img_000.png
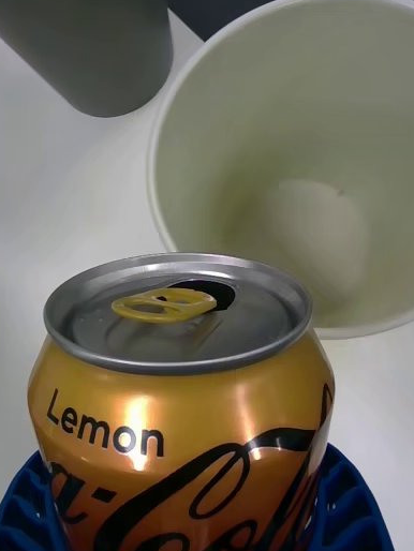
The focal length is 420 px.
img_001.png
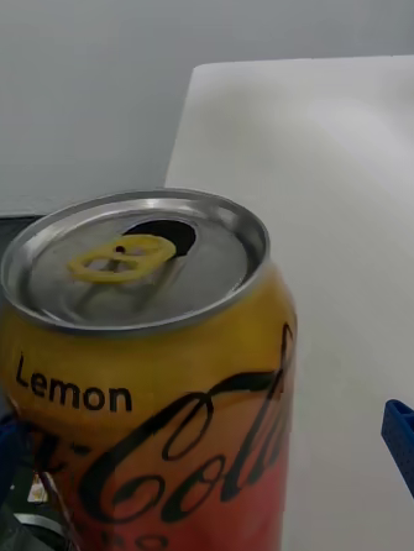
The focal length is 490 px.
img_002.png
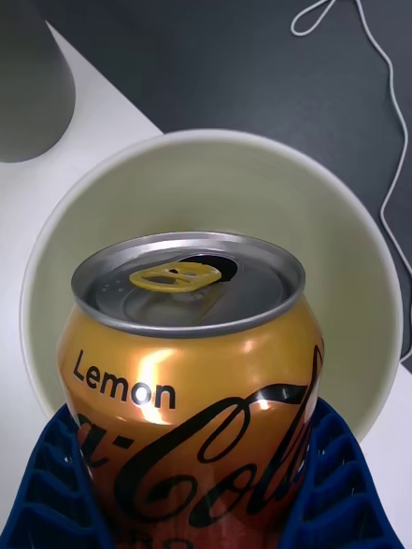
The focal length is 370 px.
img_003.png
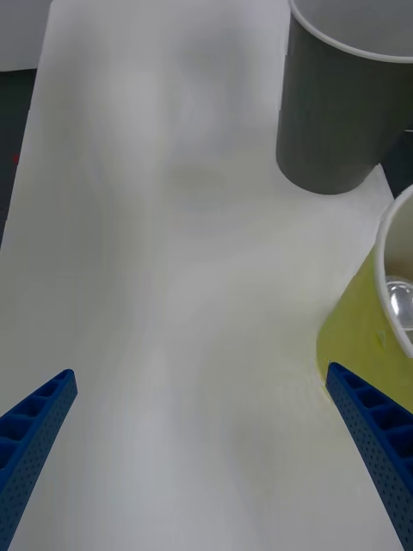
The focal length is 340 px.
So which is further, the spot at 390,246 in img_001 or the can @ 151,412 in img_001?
spot at 390,246 in img_001
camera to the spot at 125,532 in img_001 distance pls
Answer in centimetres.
11.0
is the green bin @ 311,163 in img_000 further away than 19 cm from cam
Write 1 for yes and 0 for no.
1
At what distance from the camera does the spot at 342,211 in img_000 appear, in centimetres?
44.0
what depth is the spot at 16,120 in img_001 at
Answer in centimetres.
173.6
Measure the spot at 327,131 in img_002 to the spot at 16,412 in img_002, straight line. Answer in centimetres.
53.9
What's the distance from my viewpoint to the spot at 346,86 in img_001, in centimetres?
71.1
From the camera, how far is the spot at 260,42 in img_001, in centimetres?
149.6
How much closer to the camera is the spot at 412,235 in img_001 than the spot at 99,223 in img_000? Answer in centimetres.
17.7
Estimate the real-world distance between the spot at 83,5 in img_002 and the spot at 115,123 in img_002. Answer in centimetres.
16.9
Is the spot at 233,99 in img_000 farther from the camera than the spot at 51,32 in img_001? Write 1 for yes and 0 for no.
0
